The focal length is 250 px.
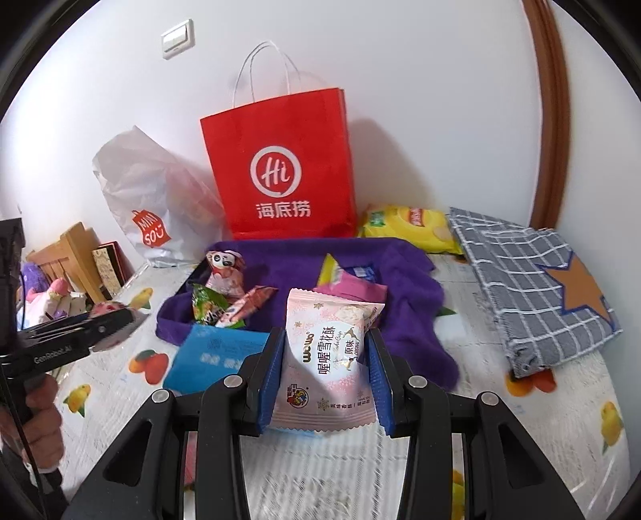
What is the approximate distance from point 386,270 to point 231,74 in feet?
1.575

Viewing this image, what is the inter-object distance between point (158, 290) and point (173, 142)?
344mm

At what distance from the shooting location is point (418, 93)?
0.345 m

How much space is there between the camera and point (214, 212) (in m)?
0.441

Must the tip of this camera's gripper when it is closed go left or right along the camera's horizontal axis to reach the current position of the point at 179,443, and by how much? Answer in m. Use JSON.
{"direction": "left", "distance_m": 0.049}

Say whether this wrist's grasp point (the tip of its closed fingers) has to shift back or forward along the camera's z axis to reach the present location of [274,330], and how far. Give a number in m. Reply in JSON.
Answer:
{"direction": "back", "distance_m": 0.018}

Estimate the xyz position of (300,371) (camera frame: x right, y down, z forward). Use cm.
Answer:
(-1.1, 4.3, 10.1)

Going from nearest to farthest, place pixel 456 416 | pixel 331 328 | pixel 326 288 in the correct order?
pixel 456 416 → pixel 331 328 → pixel 326 288

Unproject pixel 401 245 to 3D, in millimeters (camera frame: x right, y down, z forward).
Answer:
(113, -40, 356)

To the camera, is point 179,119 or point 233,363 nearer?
point 233,363

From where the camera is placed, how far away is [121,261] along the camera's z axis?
0.666 m

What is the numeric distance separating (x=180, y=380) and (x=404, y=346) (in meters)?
0.216

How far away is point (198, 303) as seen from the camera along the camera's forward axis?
0.964 ft

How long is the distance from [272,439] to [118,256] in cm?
85.8

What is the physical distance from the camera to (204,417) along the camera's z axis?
57mm

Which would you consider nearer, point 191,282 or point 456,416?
point 456,416

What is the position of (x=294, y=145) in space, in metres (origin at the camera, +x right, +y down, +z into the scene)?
(-0.045, -0.182, 0.320)

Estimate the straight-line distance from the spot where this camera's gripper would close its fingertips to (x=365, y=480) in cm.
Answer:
14.5

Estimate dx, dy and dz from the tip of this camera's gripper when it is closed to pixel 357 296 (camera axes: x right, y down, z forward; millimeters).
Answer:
(31, -12, 121)

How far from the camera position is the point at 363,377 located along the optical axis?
0.101 m

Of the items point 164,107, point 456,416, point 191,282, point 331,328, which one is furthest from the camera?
point 164,107

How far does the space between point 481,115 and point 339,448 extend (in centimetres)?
57.8

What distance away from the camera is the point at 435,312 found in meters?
0.269

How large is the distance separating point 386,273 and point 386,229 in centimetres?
9.7

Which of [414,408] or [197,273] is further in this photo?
[197,273]

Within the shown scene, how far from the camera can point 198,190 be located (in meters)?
0.415

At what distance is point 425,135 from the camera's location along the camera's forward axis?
39.1cm
